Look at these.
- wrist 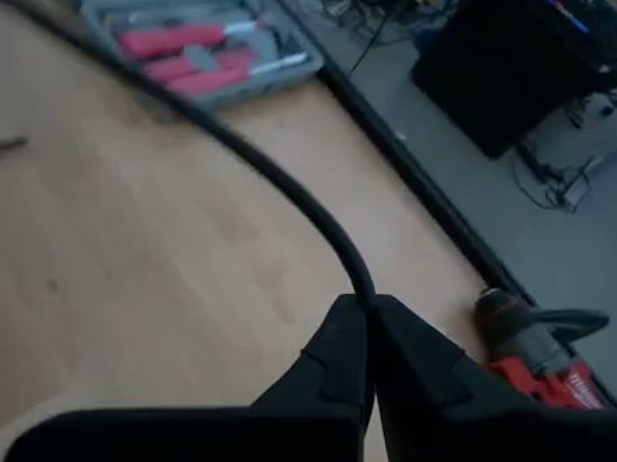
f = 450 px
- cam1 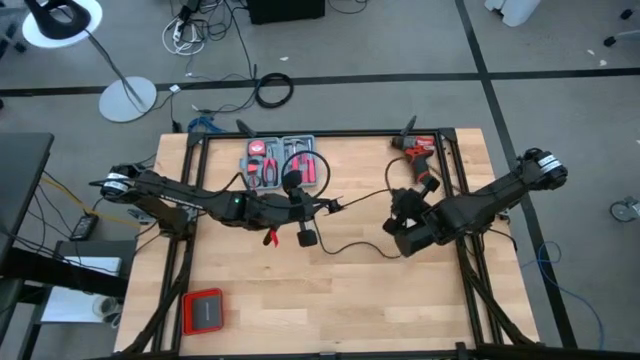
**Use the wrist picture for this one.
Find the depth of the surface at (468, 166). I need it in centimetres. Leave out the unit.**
206.0

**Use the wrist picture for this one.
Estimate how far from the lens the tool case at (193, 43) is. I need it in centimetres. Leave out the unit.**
41.4

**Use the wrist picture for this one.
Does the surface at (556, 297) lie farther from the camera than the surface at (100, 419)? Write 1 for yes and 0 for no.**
1

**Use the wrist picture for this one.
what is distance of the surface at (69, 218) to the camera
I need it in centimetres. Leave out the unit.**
30.0

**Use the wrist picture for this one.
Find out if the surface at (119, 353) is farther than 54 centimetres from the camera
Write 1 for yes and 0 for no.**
0

